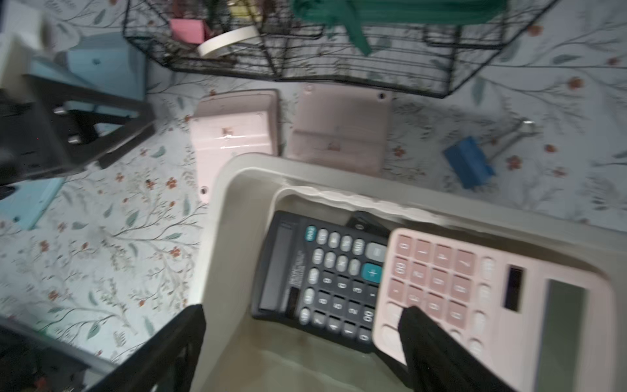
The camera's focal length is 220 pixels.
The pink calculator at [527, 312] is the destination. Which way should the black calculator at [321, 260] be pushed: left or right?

right

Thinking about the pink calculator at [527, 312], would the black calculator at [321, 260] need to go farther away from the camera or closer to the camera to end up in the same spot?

closer

